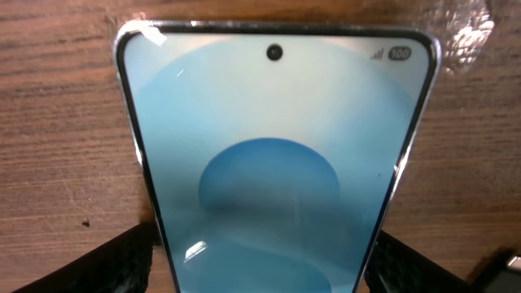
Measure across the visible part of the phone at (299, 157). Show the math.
True size ≈ 7.2 cm
Endpoints: (137, 157), (406, 157)
Size in the image = 406 − 137 = 269 px
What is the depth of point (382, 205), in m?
0.078
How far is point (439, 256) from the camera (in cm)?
10.3
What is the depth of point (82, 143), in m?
0.078
